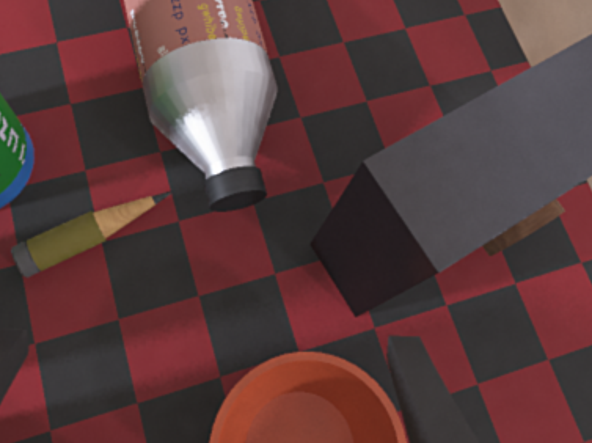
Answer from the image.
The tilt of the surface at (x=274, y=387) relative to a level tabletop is 59 deg.
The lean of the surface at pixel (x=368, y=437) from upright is 30 deg.
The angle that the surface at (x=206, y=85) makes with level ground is 32 deg.
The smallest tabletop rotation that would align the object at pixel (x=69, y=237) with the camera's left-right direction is 29 deg.
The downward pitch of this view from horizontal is 73 deg.
